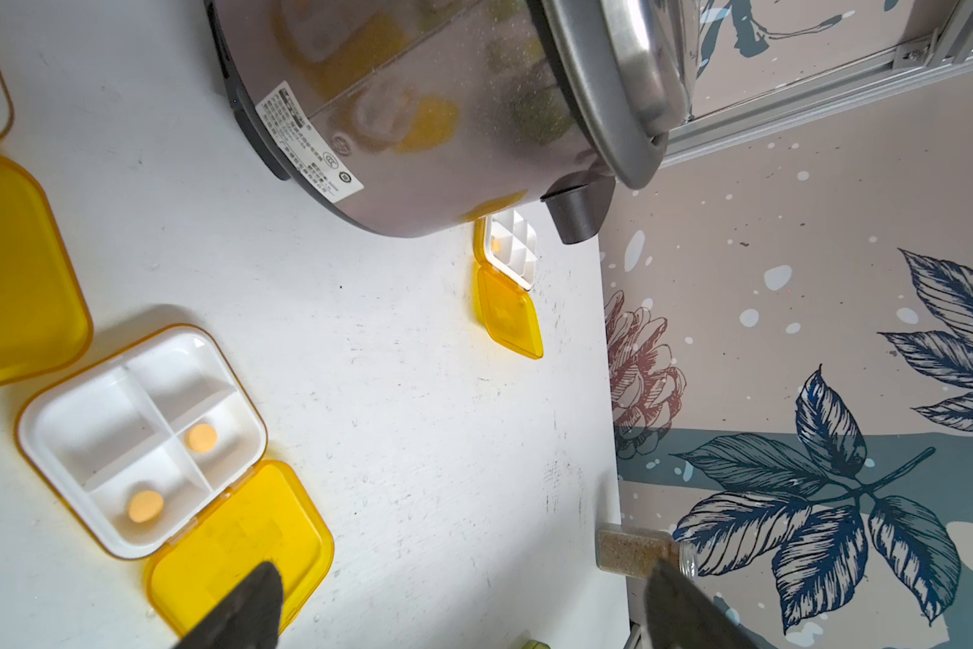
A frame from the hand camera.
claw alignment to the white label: left 0.07 m and up 0.08 m
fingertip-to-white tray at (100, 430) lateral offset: left 0.14 m
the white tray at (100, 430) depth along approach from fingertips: 0.07 m
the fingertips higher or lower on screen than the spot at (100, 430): lower
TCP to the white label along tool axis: 0.14 m
